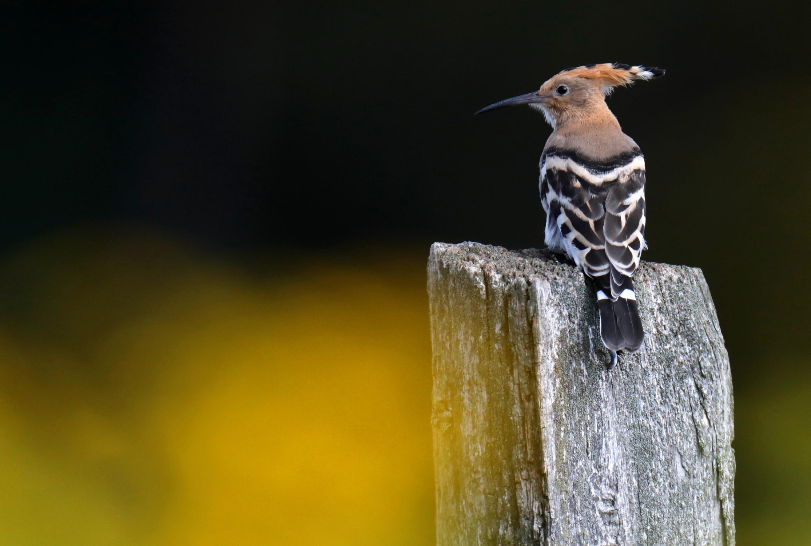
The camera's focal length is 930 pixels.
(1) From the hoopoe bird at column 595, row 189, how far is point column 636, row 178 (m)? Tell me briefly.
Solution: Just about 0.039 m.
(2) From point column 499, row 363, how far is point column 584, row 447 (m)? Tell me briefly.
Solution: Just about 0.065 m.
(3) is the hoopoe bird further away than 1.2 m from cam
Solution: No.
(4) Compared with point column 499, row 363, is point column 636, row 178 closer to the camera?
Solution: No.
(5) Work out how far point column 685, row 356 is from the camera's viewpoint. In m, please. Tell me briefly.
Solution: Somewhere near 0.542 m.
